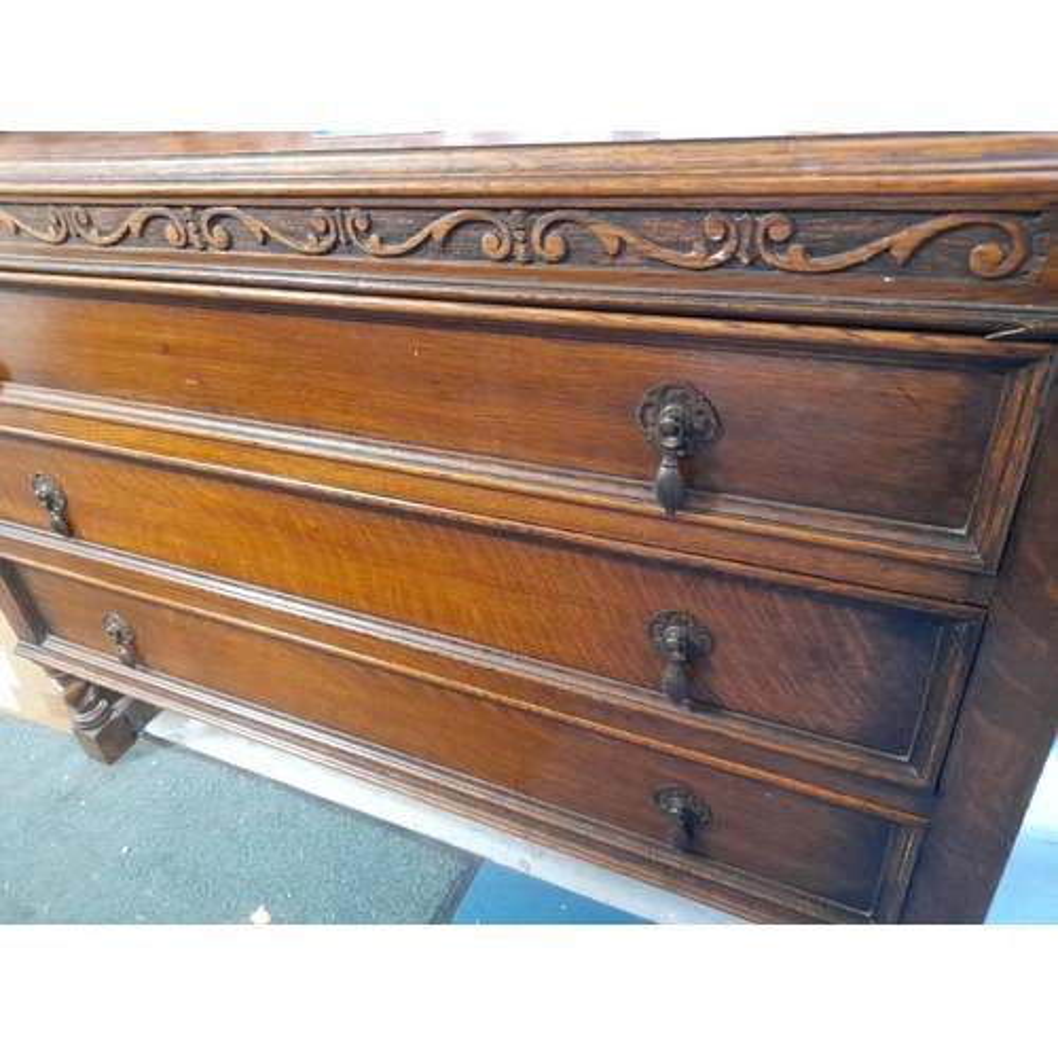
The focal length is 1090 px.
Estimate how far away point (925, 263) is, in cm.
61.7
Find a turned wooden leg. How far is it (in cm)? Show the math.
Pixel: (102, 716)
Endpoints: (45, 669), (134, 741)
Apparent span = √((134 - 45)² + (741 - 669)²) = 114 px
True span ≈ 13.6 cm
Depth = focal length · true span / apparent span = 1090 · 13.6 / 114 = 130.0 cm
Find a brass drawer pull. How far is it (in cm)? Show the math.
Pixel: (676, 434)
Endpoints: (669, 513), (678, 384)
Apparent span = √((678 - 669)² + (513 - 384)²) = 129 px
True span ≈ 8.3 cm
Depth = focal length · true span / apparent span = 1090 · 8.3 / 129 = 70.1 cm
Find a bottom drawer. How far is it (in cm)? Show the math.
Pixel: (521, 754)
Endpoints: (26, 589), (902, 887)
Apparent span = √((902 - 26)² + (887 - 589)²) = 925 px
True span ≈ 78.1 cm
Depth = focal length · true span / apparent span = 1090 · 78.1 / 925 = 92.0 cm
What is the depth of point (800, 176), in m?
0.611
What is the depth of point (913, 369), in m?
0.646
